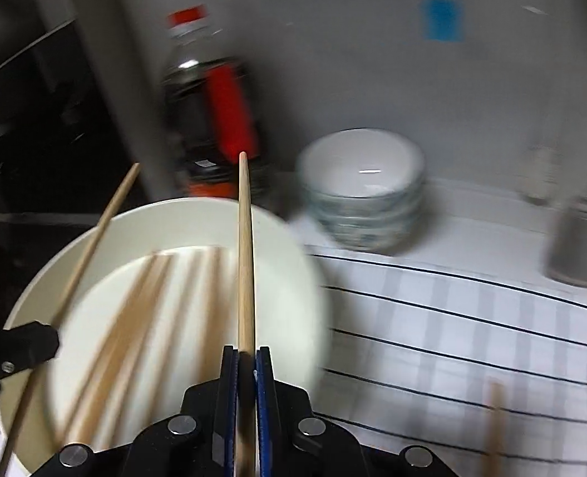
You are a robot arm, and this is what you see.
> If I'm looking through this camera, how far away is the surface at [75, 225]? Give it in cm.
approximately 48.2 centimeters
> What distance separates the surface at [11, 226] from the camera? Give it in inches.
approximately 21.0 inches
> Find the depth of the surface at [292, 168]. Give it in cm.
approximately 43.1 centimeters
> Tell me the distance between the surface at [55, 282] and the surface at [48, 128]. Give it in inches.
approximately 9.1 inches
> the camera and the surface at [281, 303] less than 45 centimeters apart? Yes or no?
yes
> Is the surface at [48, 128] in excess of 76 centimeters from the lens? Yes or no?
no
